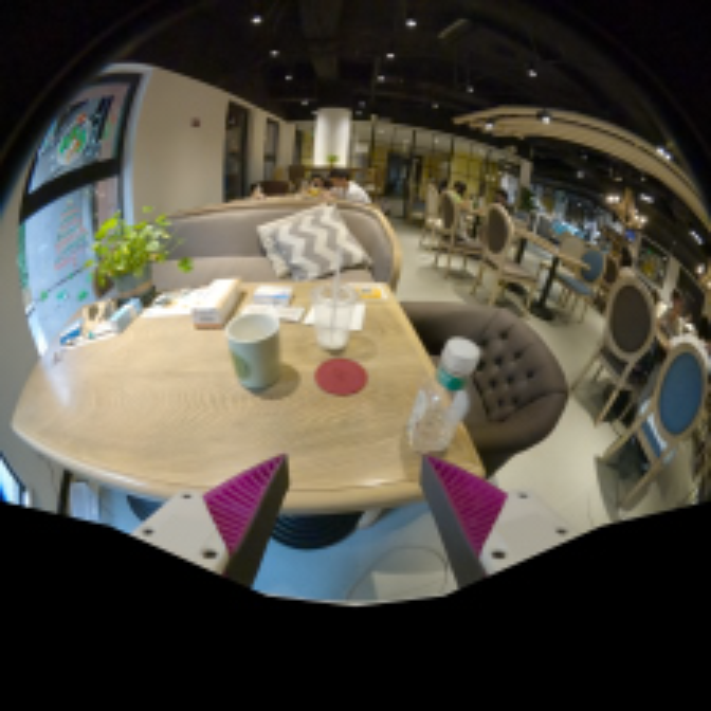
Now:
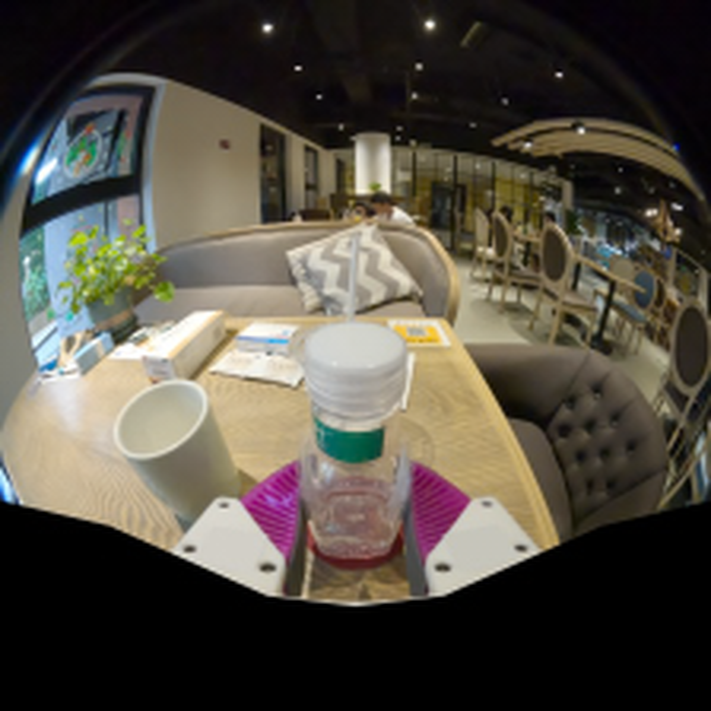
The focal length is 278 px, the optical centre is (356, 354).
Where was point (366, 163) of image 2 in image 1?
[326, 136]
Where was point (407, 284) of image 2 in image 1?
[360, 255]
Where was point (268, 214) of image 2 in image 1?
[228, 185]
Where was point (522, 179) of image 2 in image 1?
[480, 155]
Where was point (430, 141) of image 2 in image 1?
[390, 116]
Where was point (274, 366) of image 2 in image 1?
[281, 311]
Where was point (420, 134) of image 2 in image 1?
[381, 110]
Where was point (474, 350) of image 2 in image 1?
[407, 305]
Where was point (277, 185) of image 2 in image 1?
[238, 158]
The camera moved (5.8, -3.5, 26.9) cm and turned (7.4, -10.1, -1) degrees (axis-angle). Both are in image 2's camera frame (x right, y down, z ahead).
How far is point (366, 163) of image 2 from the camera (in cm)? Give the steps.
In image 1: (326, 136)
Lens distortion: too large to triangulate
Estimated depth ≈ 410.4 cm
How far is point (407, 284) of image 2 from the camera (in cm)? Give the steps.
In image 1: (360, 255)
Lens distortion: small
Without the rotation = (360, 255) rotated by (-7.4, 10.1, 1) degrees = (410, 293)
Disparity in y = 293 − 284 = 9 px, too small to triangulate
Estimated depth ≈ 113.3 cm
